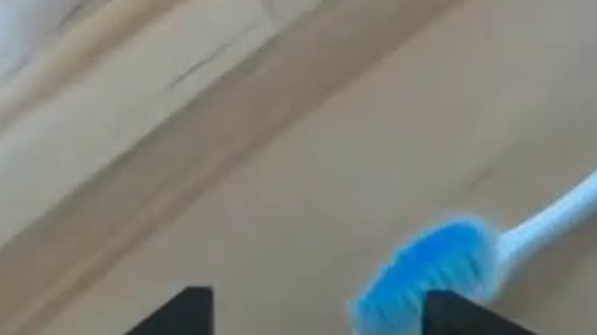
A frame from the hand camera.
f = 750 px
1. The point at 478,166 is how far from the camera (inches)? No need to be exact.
about 6 in
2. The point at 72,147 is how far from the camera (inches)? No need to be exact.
about 7 in
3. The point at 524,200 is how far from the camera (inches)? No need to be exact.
about 6 in
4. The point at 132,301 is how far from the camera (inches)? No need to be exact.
about 7 in
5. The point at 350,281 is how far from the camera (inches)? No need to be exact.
about 6 in
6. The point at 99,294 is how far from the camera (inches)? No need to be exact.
about 7 in
